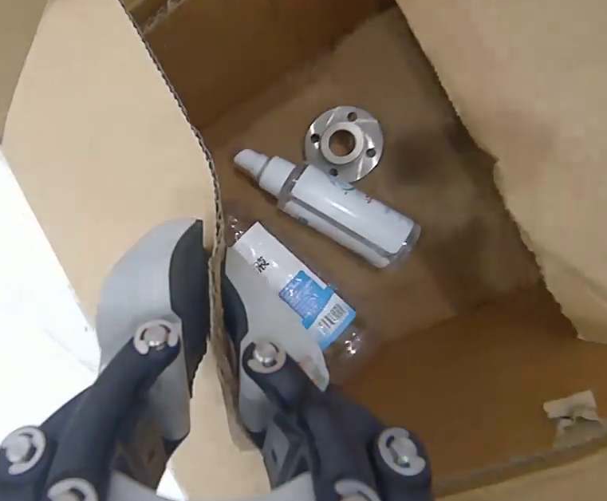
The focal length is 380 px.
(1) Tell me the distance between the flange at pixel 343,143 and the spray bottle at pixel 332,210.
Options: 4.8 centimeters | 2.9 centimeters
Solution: 4.8 centimeters
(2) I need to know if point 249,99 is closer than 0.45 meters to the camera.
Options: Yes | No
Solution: Yes
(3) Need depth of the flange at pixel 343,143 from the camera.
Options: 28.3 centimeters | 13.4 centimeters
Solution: 28.3 centimeters
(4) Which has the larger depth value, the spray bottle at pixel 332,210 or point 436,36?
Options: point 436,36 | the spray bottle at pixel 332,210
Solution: the spray bottle at pixel 332,210
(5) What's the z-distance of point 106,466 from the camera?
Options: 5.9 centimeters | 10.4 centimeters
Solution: 5.9 centimeters
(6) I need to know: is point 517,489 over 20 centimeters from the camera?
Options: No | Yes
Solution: No
